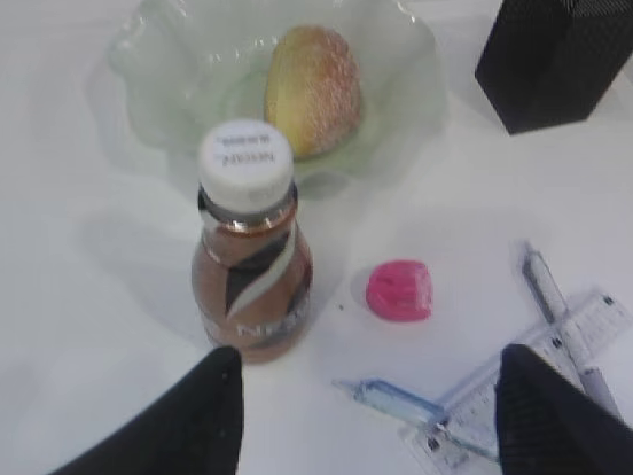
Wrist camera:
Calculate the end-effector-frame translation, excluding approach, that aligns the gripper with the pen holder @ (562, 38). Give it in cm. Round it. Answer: Right by 12 cm, then up by 6 cm
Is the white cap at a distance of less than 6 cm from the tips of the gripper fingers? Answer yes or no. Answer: No
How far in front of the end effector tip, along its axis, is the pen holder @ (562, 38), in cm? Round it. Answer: Approximately 28 cm
